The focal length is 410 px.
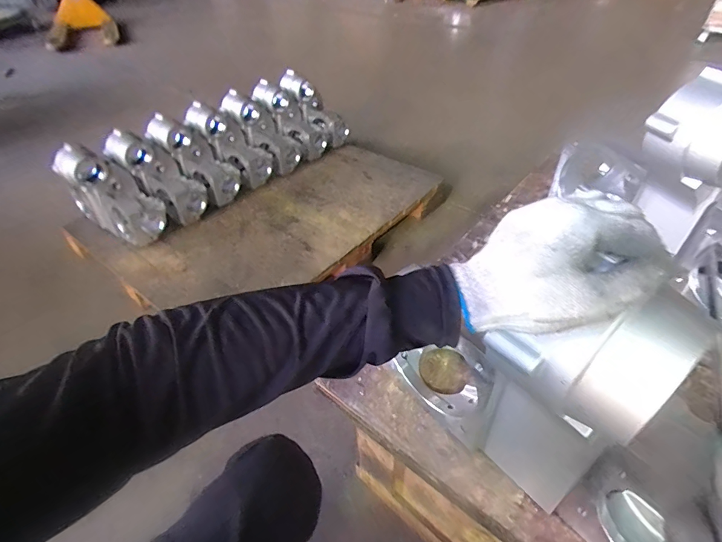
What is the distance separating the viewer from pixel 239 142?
176.3 cm

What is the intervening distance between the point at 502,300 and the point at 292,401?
0.975 metres

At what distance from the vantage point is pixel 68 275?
153.9cm

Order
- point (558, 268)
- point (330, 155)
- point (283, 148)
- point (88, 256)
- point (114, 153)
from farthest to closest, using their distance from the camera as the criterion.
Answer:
point (330, 155), point (283, 148), point (88, 256), point (114, 153), point (558, 268)

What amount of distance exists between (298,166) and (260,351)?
5.542 feet

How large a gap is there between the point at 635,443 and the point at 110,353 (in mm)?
419

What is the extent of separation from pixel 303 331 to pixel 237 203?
1.529 meters

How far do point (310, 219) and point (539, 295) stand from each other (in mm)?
1390

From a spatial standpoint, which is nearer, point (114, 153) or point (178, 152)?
point (114, 153)

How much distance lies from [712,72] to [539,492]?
0.604 metres

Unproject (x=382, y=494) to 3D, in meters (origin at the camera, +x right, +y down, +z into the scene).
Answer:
(0.049, 0.513, 0.934)

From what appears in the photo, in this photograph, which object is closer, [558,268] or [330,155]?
[558,268]

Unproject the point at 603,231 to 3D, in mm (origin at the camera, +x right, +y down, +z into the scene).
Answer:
(150, -25, 252)

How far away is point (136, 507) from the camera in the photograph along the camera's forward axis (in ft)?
3.164

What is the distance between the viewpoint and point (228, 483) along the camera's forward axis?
1.913 feet

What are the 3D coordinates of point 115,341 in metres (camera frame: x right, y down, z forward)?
(-0.153, 0.044, 0.254)

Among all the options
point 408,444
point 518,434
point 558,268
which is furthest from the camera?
point 408,444

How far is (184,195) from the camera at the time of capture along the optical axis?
4.966 feet

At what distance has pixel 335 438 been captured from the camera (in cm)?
108.5

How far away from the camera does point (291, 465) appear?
58.0 cm

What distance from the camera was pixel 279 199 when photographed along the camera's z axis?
5.532 ft

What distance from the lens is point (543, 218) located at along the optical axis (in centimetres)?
27.1
